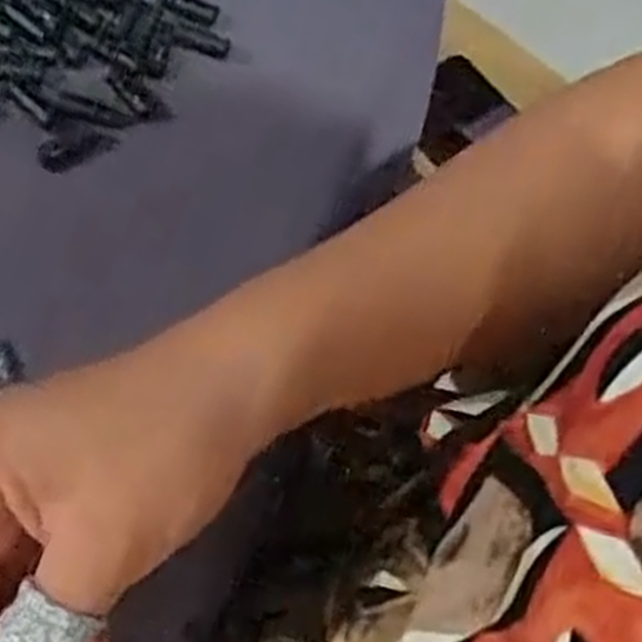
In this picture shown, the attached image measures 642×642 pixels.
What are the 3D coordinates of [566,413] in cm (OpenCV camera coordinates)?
(6.1, 2.4, 27.5)

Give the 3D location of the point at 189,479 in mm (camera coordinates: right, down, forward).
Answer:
(-36, 43, 275)

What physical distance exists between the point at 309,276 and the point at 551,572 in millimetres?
108

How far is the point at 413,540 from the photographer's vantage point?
33.0cm

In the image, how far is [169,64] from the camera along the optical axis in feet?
1.42

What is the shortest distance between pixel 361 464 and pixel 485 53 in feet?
1.94

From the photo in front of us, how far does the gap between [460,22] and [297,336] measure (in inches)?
27.15

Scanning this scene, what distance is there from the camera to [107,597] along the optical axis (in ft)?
0.86

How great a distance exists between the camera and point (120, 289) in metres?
0.52

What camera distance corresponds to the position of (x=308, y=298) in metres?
0.31

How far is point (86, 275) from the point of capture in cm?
51.1

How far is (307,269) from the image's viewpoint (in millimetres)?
311

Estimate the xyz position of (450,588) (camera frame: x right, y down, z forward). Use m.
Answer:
(0.036, 0.077, 0.302)

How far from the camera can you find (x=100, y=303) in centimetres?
52.1

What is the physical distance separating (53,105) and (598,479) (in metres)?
0.27

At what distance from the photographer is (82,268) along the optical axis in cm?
50.9
